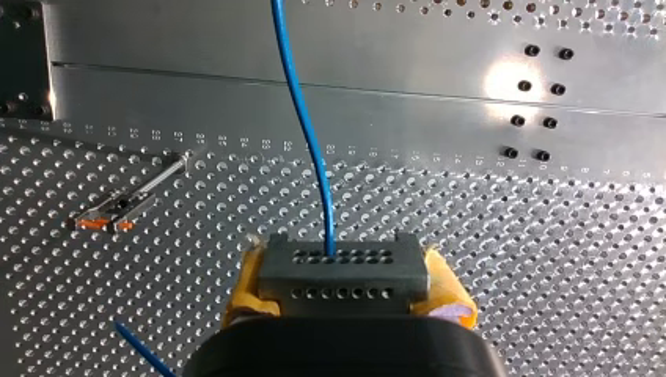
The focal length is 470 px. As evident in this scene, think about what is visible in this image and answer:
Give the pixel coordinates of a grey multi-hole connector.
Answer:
(341, 266)

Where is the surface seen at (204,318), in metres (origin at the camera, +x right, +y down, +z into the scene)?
(-0.135, 0.121, 0.493)

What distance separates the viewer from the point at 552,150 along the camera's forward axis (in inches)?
17.34

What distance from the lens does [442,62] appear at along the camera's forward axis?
415mm

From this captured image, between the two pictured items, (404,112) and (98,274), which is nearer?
(404,112)

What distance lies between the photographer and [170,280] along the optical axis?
479mm

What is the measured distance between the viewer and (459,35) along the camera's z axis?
40.8 centimetres

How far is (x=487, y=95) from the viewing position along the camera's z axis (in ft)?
1.392

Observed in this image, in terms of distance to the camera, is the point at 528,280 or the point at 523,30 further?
the point at 528,280

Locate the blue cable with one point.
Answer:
(303,110)

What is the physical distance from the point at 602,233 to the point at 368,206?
0.762ft

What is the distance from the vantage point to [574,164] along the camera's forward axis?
1.460ft

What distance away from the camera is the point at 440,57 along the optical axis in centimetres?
41.4

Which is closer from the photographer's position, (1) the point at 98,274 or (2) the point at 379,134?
(2) the point at 379,134

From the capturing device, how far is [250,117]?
0.429m

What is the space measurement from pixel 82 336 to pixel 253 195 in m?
0.242

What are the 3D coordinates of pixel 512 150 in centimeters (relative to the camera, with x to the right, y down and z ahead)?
(16.3, -4.8, 43.6)

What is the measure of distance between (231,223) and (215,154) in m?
0.069

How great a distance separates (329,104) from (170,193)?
6.86 inches
